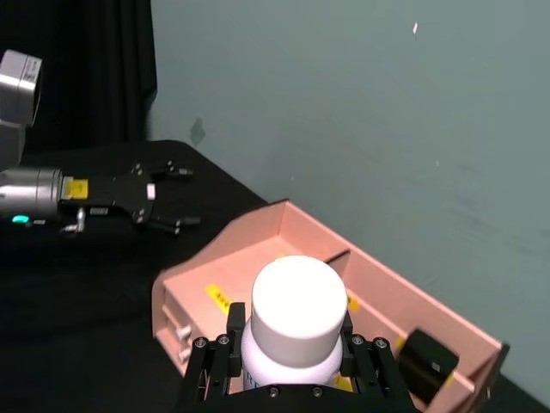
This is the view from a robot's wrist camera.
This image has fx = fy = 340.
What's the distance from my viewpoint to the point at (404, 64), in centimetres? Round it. About 45 cm.
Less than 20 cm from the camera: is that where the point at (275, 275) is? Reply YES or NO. YES.
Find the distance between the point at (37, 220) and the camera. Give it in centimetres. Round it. About 36 cm.
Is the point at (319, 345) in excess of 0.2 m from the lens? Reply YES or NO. NO.
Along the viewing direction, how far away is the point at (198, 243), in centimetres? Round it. About 56 cm.
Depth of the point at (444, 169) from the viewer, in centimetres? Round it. About 44 cm.
